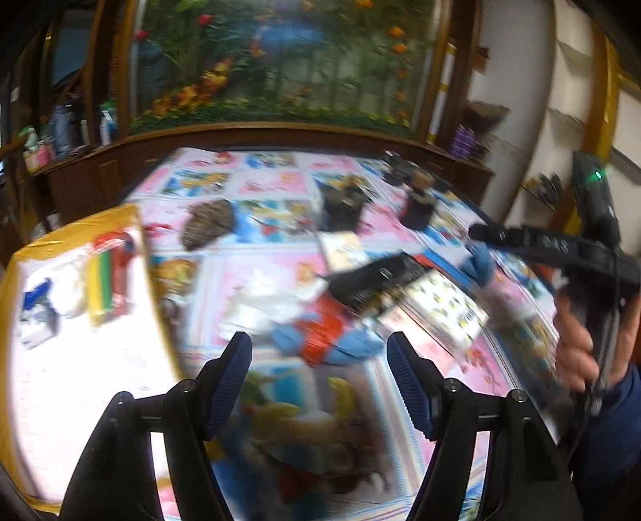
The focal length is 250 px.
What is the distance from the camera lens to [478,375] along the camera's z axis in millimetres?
193

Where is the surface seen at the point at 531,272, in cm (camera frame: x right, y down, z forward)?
(40.6, 0.4, 34.3)

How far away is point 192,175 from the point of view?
17.53 inches

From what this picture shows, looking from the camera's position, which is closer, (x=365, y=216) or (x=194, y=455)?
(x=194, y=455)

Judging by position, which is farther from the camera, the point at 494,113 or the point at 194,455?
the point at 494,113

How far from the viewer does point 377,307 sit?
23.0 cm

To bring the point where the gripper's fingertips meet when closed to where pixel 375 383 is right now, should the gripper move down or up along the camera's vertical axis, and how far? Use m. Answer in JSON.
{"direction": "down", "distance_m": 0.058}

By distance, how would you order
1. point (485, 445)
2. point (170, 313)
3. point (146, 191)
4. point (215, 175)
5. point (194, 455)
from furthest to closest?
1. point (215, 175)
2. point (146, 191)
3. point (170, 313)
4. point (485, 445)
5. point (194, 455)

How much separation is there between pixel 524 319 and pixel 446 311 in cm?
20.2

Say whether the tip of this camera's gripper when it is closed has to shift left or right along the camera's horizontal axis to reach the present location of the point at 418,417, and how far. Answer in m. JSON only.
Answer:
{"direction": "right", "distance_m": 0.036}

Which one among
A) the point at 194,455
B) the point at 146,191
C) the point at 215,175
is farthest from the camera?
the point at 215,175

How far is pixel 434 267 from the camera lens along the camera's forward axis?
0.933 feet

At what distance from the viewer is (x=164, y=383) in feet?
0.487

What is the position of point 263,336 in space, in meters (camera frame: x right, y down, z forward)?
(-0.042, 0.049, 0.175)

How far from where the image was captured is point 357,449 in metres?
0.140

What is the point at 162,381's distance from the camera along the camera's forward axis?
0.490 feet

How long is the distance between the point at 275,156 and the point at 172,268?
1.509 ft

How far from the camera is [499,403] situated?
0.062 metres

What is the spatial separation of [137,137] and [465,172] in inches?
78.90

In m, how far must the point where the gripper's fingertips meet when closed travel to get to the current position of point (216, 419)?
0.074

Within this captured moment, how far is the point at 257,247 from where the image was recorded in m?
0.296

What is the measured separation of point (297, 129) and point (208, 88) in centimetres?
55.4

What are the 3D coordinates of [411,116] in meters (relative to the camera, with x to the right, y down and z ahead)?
(0.577, -0.972, 1.262)

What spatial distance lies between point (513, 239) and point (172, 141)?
145.5 cm

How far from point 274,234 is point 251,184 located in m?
0.179

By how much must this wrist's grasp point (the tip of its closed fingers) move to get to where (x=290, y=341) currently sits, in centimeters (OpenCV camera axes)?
(-2.2, 1.8, 4.5)

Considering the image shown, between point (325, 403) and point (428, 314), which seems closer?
point (325, 403)
